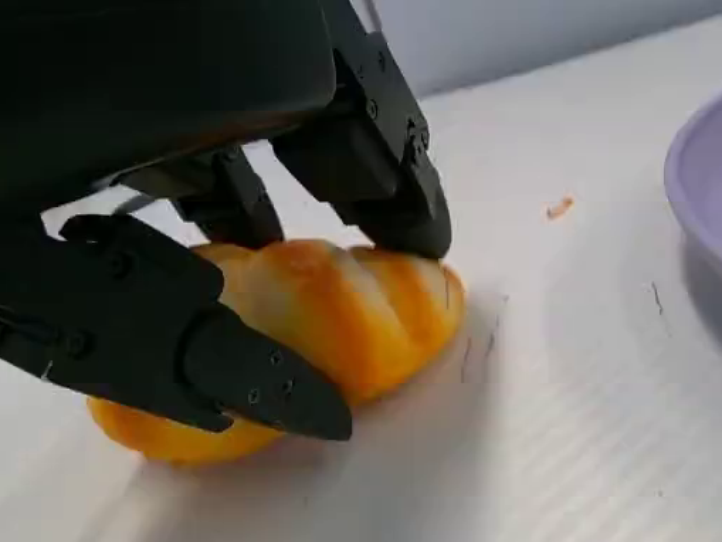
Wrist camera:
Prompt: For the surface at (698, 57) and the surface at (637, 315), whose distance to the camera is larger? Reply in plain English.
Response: Between the surface at (698, 57) and the surface at (637, 315), the object deeper in the scene is the surface at (698, 57).

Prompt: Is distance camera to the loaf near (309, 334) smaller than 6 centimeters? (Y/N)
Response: N

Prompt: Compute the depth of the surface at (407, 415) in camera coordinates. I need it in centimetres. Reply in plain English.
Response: The scene depth at the surface at (407, 415) is 14.8 centimeters.

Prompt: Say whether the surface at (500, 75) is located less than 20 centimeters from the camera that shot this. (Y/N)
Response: N

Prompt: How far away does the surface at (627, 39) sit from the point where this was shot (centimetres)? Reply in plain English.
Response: The surface at (627, 39) sits 39.1 centimeters from the camera.

